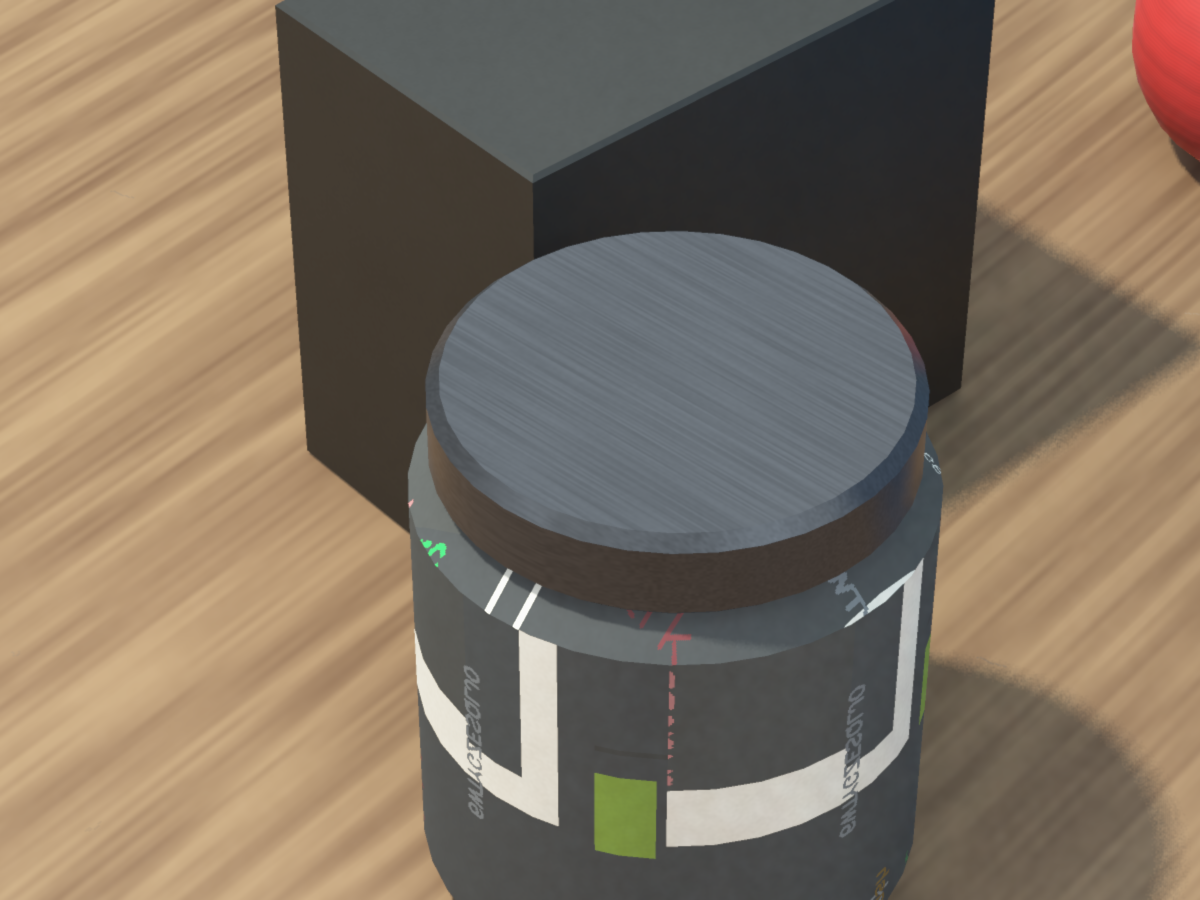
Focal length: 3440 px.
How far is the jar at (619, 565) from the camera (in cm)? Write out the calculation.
True size ~ 7.6 cm
Opposite edges: (412, 565), (936, 565)
Size in the image = 936 - 412 = 524 px
Depth = focal length * true size / size in the image = 3440 * 7.6 / 524 = 49.9 cm
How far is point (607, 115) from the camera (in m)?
0.54
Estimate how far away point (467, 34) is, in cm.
55.7
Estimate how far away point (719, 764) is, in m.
0.49
